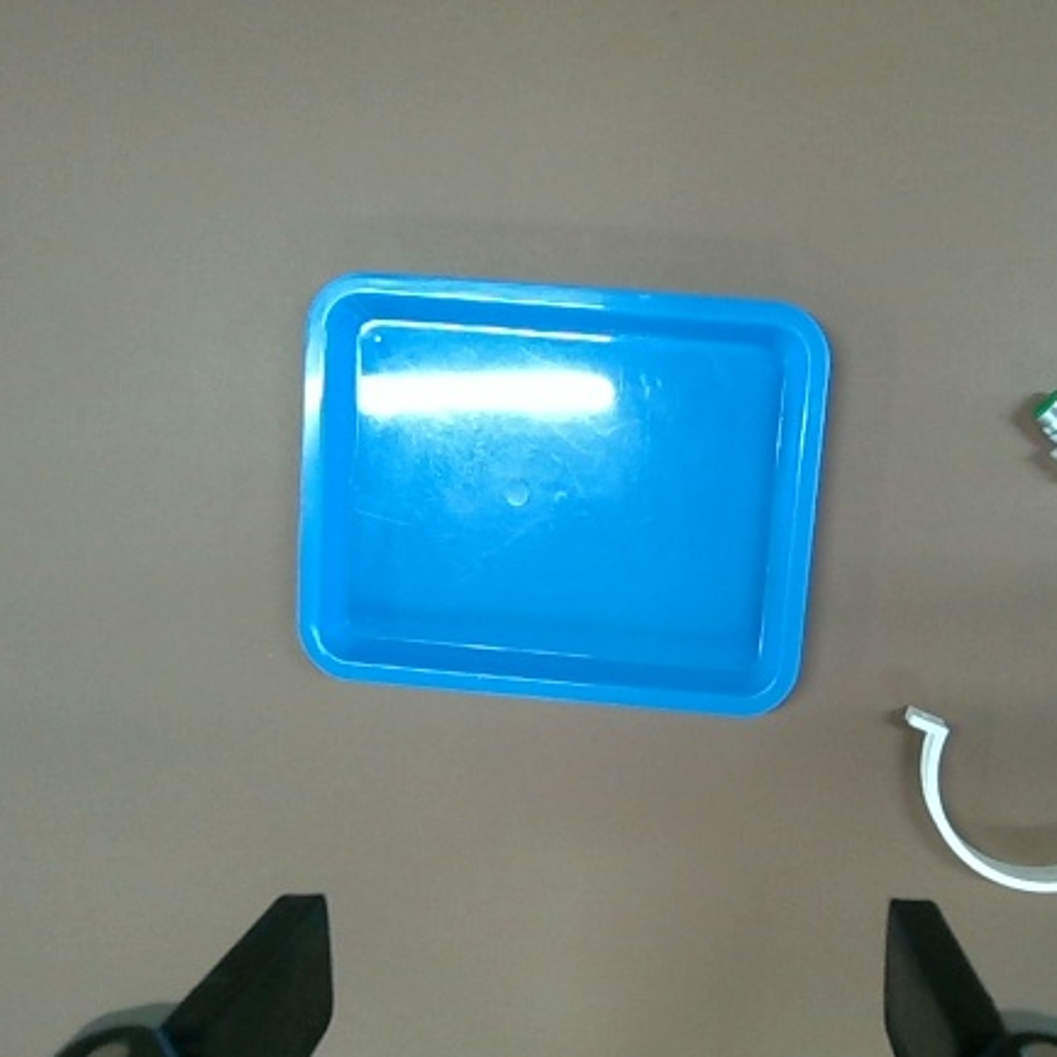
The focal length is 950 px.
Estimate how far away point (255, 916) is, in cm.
68.6
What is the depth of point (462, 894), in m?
0.675
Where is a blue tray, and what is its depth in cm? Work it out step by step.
Location: (557, 482)
Edge pixels: (303, 469), (813, 513)
Size in pixels = sqrt((813 - 303)^2 + (513 - 469)^2) = 512 px
Physical size: about 33.3 cm
Distance = focal length * physical size / size in pixels = 950 * 33.3 / 512 = 61.8 cm
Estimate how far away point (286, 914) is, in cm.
14.2
